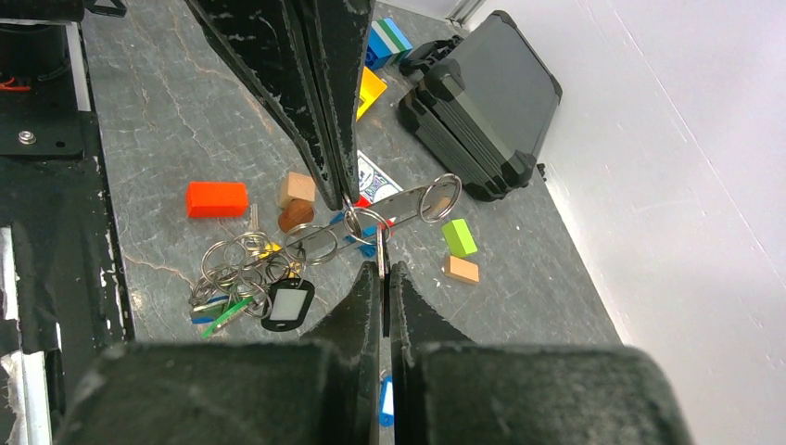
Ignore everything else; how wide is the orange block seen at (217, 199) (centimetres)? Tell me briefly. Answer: 3.1 cm wide.
